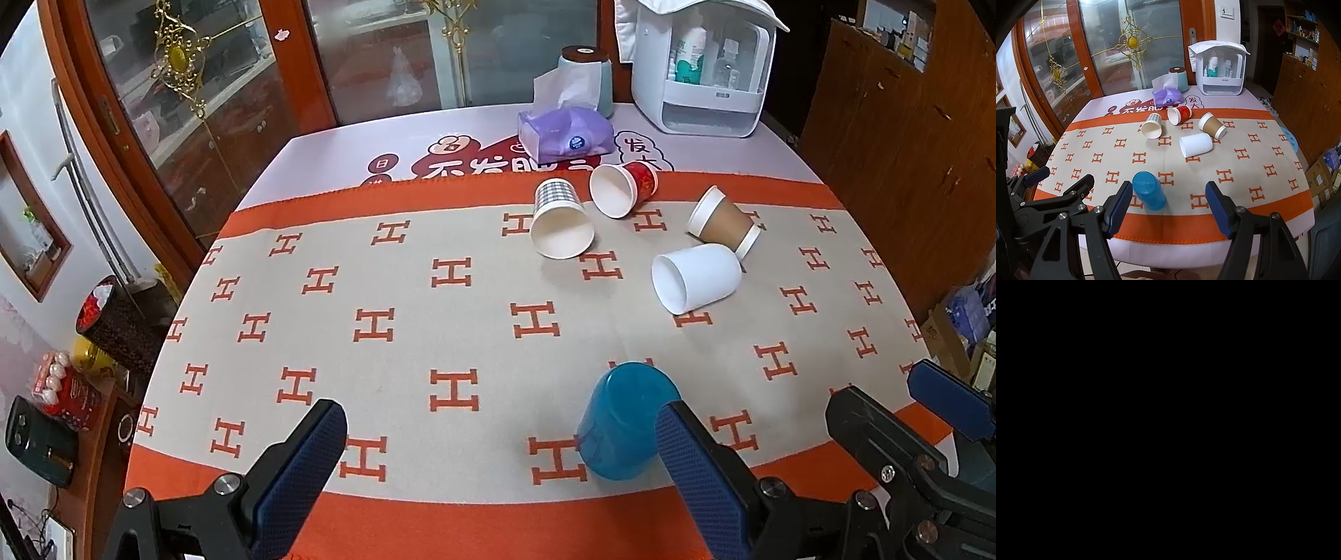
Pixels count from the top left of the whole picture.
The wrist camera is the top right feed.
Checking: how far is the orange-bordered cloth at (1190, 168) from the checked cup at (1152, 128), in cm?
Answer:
19.7
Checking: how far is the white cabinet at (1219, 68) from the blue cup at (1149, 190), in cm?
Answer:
66.1
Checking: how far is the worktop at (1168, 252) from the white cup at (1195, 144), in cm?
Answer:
30.3
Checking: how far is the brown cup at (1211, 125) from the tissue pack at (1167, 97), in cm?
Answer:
28.1
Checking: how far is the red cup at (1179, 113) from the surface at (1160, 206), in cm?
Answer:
32.9
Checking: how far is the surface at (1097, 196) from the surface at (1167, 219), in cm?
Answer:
22.8
